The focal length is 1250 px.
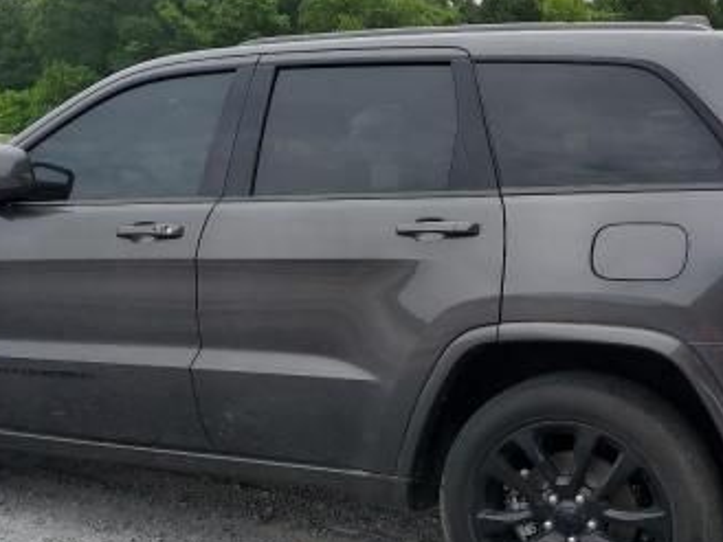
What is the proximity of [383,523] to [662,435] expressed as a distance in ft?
5.25

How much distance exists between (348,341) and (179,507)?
4.76 ft

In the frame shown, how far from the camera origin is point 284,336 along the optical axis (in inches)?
154

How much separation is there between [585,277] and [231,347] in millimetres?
1210

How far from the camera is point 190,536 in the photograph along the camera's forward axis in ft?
14.9

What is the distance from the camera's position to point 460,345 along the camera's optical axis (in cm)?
358

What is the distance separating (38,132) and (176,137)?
1.86ft

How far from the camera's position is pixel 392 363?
3.71m

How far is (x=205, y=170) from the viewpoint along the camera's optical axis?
420cm

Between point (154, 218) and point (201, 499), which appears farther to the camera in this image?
point (201, 499)

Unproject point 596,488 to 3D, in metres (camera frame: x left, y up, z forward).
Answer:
(-0.66, -0.61, 3.47)

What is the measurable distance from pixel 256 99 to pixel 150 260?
2.09ft

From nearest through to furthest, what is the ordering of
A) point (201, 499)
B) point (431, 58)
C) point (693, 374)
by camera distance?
point (693, 374) → point (431, 58) → point (201, 499)

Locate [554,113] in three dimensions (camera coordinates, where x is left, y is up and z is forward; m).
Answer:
(-0.56, 0.46, 3.66)

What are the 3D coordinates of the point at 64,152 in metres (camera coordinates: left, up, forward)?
(1.06, 0.42, 4.47)

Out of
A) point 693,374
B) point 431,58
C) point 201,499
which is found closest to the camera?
point 693,374

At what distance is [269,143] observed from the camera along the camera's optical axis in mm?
4109

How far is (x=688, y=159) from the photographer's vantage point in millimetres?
3438

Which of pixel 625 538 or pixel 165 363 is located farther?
pixel 165 363

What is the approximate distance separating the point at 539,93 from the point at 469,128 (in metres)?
0.23

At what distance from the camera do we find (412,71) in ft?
12.9

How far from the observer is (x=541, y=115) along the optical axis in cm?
368
